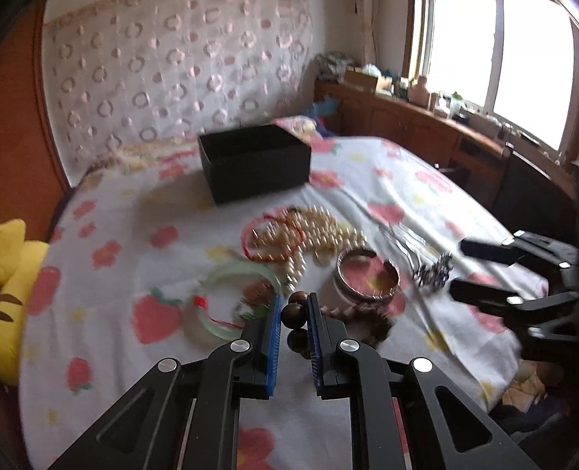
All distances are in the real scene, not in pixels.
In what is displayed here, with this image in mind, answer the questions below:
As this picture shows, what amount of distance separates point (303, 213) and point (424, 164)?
1.057 ft

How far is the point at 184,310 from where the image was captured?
17.3 cm

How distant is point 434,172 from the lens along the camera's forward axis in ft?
1.277

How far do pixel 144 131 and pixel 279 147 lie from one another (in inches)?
74.11

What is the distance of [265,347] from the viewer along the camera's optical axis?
79 mm

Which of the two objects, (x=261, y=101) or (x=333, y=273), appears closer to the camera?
(x=333, y=273)

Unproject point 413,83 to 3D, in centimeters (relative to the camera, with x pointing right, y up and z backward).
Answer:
(89.7, 111.9, -130.5)

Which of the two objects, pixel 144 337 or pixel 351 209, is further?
pixel 351 209

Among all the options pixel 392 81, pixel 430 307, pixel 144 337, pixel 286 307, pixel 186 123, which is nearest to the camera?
pixel 286 307

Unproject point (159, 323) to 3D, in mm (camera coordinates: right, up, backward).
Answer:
(-106, -71, -162)

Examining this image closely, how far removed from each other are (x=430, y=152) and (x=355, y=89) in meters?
0.813

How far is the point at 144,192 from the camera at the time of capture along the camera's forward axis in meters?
0.304

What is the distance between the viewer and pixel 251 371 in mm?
69

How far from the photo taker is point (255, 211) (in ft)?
0.889

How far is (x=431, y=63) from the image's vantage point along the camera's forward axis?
4.299ft

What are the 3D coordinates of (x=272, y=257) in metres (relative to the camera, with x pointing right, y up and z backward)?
(-0.015, -0.020, -0.211)

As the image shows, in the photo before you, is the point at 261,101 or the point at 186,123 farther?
the point at 261,101

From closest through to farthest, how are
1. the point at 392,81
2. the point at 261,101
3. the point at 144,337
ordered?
the point at 144,337, the point at 392,81, the point at 261,101

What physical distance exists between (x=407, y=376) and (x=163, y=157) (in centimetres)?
126.8

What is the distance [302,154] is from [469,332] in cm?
26.7

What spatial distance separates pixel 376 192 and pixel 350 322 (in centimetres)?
21.5

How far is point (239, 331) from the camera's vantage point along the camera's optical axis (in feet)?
0.540

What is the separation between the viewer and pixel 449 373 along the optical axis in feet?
0.430
